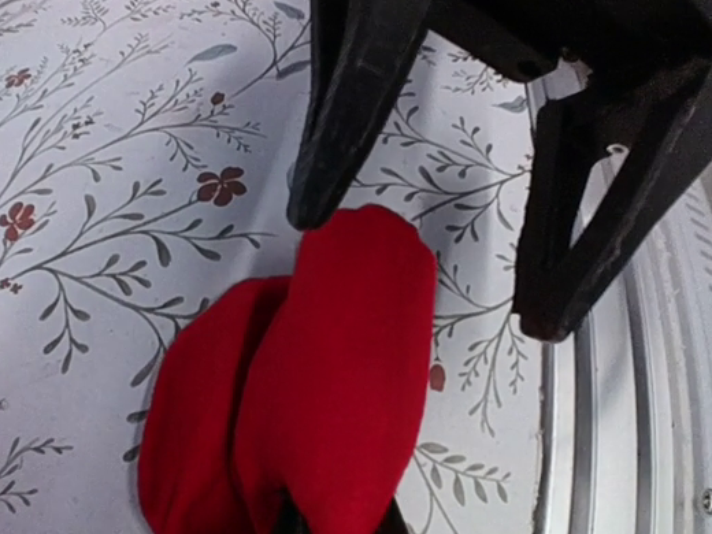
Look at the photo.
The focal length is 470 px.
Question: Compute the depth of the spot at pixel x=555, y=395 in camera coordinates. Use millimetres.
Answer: 140 millimetres

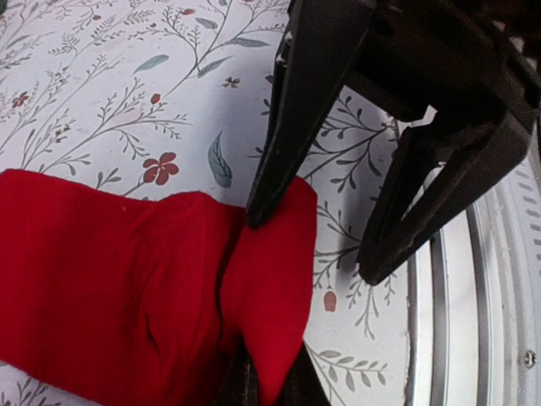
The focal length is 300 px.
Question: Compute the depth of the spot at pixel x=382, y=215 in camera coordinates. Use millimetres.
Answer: 116 millimetres

